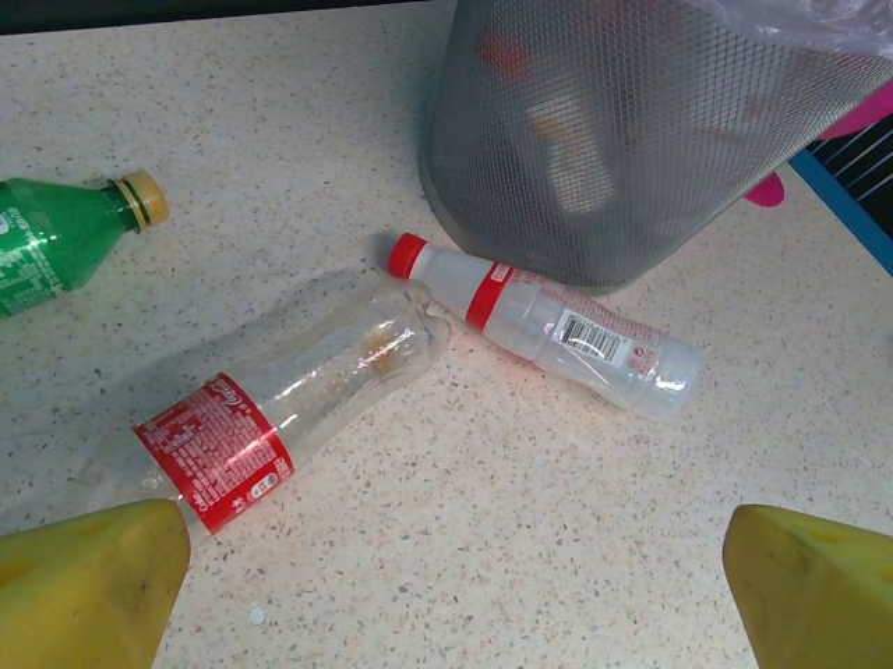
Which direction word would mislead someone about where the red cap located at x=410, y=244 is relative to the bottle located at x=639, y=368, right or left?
Right.
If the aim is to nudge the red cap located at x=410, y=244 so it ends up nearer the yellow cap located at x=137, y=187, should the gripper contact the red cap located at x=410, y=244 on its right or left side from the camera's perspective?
Right.
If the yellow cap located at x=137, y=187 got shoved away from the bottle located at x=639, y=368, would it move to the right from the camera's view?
No.
